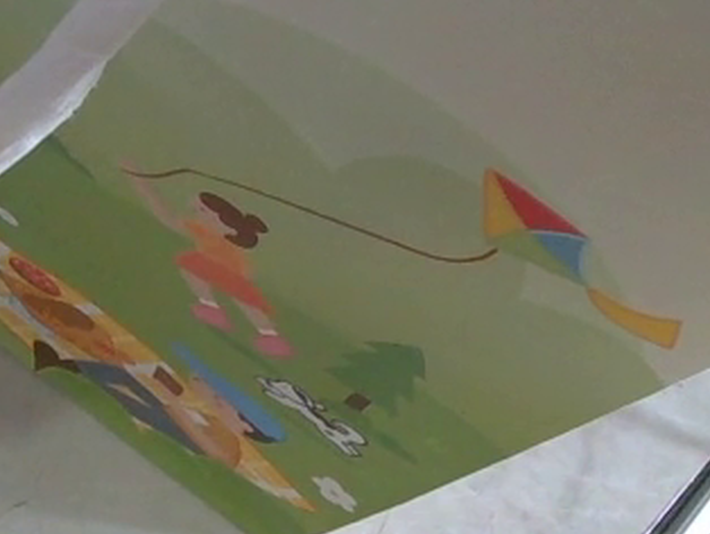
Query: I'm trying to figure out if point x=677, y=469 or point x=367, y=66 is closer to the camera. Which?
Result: Point x=367, y=66
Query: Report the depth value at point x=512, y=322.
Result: 114 mm
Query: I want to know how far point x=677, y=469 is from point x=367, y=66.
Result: 306 mm
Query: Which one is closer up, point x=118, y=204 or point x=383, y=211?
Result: Point x=383, y=211
